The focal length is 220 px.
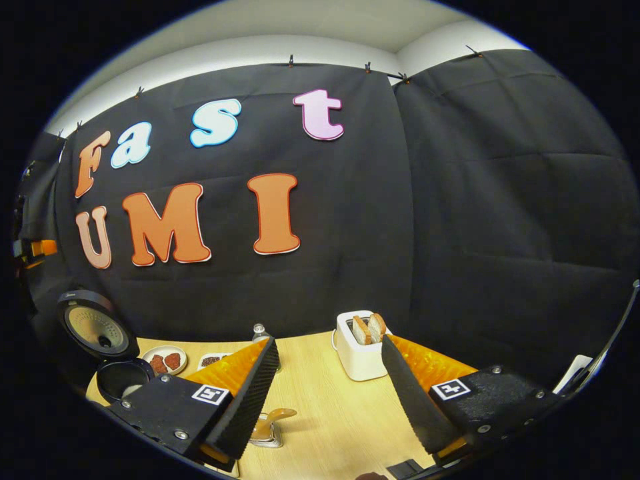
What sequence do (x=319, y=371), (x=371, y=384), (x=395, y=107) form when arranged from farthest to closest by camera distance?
(x=395, y=107) > (x=319, y=371) > (x=371, y=384)

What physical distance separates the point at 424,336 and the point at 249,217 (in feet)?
3.164

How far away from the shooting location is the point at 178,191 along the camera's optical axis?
63.3 centimetres

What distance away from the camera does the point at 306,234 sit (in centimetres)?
78.2

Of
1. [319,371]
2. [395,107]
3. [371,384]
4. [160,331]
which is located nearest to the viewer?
[371,384]

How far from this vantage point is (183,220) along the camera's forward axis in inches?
25.96

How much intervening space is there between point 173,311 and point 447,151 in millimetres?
1333

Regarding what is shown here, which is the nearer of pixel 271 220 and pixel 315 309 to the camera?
pixel 271 220

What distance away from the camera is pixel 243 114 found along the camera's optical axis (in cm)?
65.0

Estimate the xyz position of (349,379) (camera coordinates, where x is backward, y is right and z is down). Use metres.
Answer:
(-0.503, 0.087, 0.469)

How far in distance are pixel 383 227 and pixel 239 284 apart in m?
0.630

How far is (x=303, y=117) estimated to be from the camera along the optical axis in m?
0.711

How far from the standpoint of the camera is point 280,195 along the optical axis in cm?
73.7

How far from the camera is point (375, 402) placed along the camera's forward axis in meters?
0.387

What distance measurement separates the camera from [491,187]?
0.521m

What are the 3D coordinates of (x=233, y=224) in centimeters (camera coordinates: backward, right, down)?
(-71.7, -31.2, -6.5)

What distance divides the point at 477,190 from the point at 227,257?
94.2cm

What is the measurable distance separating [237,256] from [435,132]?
971 millimetres

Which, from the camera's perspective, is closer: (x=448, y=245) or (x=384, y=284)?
(x=448, y=245)

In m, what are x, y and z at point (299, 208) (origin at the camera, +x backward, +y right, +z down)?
(-0.761, -0.076, -0.130)

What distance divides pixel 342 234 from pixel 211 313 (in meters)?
0.648

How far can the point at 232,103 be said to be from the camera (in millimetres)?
624

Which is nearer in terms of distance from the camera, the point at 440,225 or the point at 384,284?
the point at 440,225
